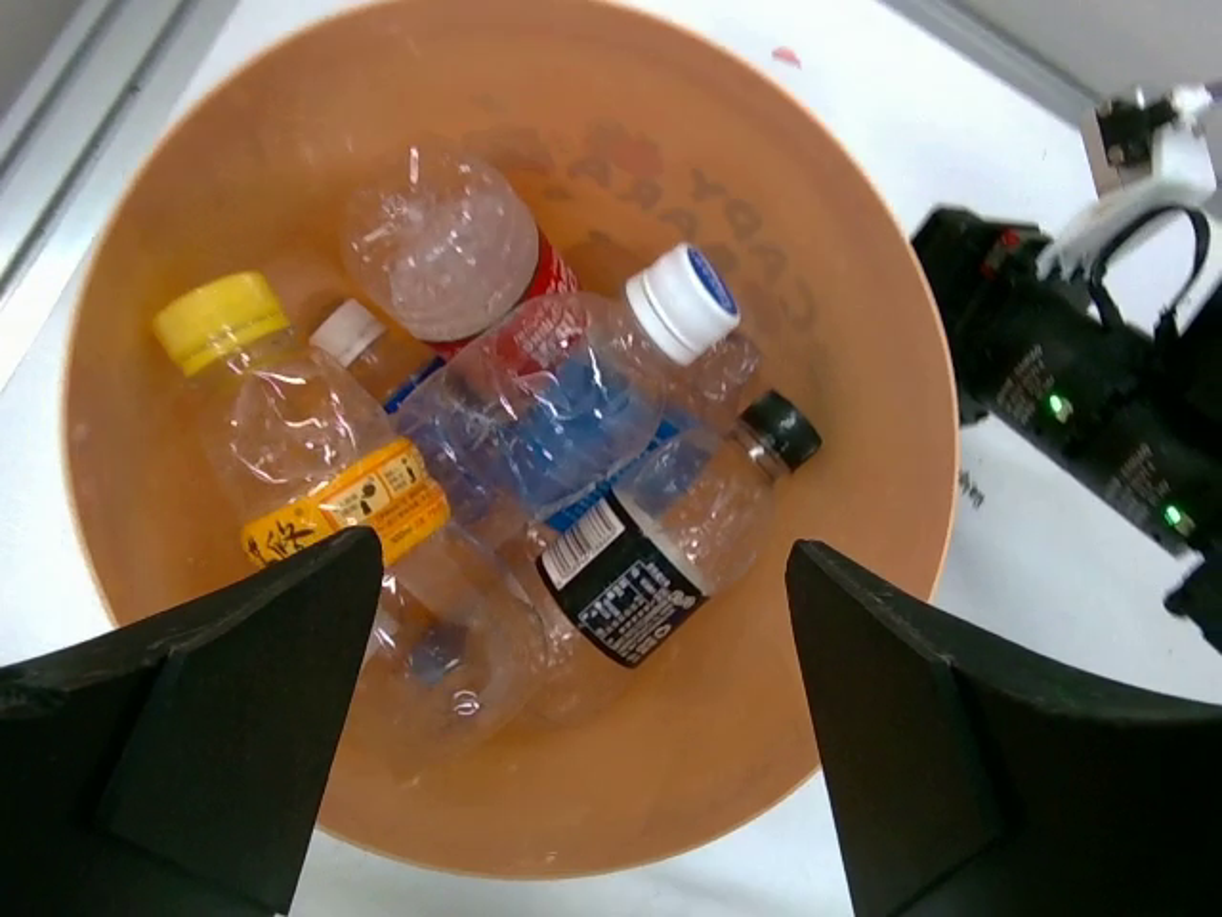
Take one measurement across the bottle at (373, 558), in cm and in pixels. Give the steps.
Physical size ≈ 15.0 cm
Edges: (196, 291), (490, 735)
Apparent size = √((490 − 196)² + (735 − 291)²) = 533 px
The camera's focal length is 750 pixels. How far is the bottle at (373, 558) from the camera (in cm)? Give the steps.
Distance from the camera = focal length × physical size ÷ apparent size = 750 × 15.0 ÷ 533 = 21.1 cm
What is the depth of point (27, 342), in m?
0.376
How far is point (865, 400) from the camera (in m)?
0.257
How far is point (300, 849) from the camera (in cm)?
11.4
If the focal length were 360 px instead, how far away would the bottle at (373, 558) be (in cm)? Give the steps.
Distance from the camera = focal length × physical size ÷ apparent size = 360 × 15.0 ÷ 533 = 10.1 cm
